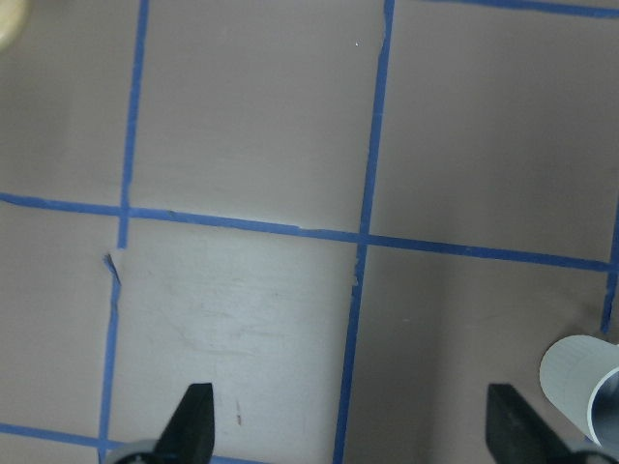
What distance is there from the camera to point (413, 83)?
44.9cm

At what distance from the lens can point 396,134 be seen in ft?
1.48

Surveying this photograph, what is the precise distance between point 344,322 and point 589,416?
0.22 meters

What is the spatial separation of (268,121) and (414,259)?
204 mm

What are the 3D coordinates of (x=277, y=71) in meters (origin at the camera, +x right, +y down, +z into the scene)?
(-0.037, -0.163, 0.455)

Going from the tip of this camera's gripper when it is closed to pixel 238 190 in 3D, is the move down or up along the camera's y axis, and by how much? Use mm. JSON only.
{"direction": "up", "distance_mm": 100}

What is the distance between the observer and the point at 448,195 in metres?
0.45

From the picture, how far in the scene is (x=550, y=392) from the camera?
410mm

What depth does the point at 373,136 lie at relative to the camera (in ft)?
1.48

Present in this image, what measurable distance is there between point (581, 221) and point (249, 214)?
0.33 metres

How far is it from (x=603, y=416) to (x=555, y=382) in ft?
0.19

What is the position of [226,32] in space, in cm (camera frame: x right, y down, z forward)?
(-8.9, -20.3, 45.7)

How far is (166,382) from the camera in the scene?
0.46 metres

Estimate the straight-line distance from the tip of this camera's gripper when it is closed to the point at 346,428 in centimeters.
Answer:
32.8

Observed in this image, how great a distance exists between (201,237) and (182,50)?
193 mm

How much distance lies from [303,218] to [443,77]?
0.654ft

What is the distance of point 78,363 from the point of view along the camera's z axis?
1.530 feet

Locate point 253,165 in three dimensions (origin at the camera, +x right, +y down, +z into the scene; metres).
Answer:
(-0.061, -0.067, 0.457)

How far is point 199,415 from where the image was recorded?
12.9cm

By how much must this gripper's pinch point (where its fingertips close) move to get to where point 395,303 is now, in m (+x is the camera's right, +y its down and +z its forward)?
(0.070, 0.014, 0.292)

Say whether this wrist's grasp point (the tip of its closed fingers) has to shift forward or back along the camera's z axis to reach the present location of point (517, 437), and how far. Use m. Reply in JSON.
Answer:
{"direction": "back", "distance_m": 0.038}

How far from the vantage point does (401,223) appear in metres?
0.45
